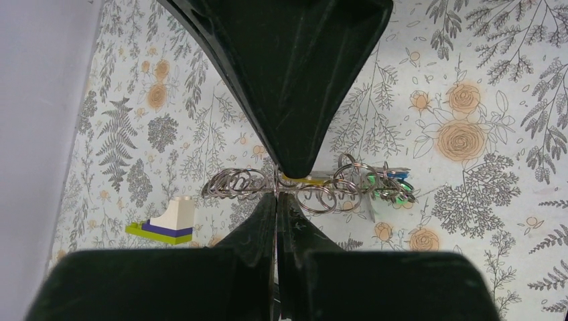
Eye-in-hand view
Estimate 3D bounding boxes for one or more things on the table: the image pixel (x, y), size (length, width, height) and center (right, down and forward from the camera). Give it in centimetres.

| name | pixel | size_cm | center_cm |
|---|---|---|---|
| toy brick | [179, 213] | [4.7, 4.1, 3.3] | [-15.1, 7.0, 39.5] |
| toy brick | [147, 226] | [6.3, 1.1, 3.3] | [-15.8, 9.4, 39.6] |

